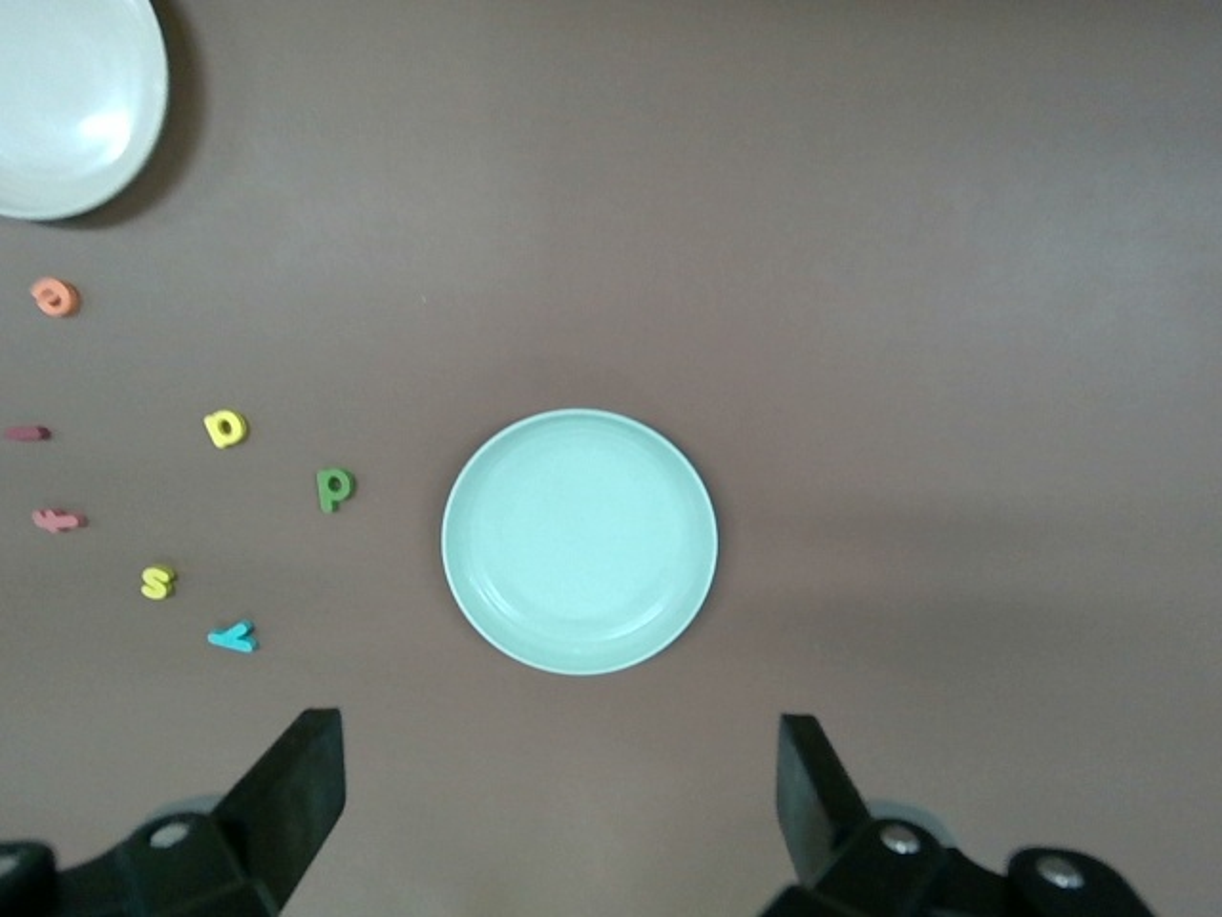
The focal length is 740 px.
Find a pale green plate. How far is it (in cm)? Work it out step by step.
Location: (581, 541)
Opposite edges: (442, 542), (718, 542)
Span in the image = 718 − 442 = 276 px
Real span ≈ 20.1 cm
Depth = focal length × real span ÷ span in the image = 740 × 20.1 ÷ 276 = 53.9 cm
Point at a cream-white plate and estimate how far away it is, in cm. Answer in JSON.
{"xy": [67, 98], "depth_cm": 51.1}
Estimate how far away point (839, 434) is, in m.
0.539
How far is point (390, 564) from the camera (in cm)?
56.5
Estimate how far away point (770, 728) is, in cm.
57.9
